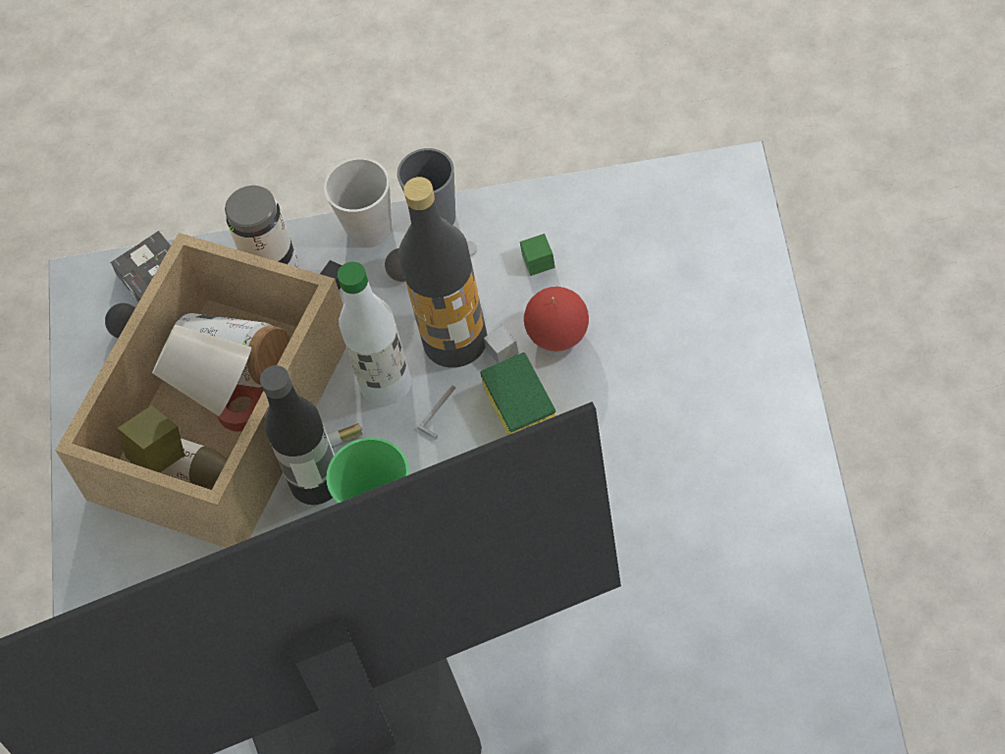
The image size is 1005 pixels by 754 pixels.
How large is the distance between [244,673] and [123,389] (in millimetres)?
497

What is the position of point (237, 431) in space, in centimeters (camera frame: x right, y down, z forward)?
(-30.4, 6.2, 237.0)

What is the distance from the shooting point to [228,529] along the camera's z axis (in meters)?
2.244

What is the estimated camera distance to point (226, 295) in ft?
7.990

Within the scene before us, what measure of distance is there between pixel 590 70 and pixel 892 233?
64.4 centimetres

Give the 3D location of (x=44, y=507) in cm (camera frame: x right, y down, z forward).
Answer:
(-76.0, 21.6, 343.5)

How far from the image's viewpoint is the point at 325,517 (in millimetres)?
1770

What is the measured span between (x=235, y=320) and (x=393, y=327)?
7.87 inches

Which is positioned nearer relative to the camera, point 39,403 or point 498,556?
point 498,556

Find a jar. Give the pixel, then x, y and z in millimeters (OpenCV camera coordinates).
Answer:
[259,225], at (-277, -173, 2360)

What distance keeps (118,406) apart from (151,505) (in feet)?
0.422

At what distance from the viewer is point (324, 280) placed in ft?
7.613

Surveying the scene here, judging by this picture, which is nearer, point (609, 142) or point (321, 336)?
point (321, 336)

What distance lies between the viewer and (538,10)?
3.858m

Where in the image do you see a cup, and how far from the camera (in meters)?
[360, 200], 2.490 meters

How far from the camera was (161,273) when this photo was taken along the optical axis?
7.709 feet

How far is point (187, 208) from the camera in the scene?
371.4cm

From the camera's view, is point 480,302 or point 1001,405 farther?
point 1001,405

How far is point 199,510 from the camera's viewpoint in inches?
87.66
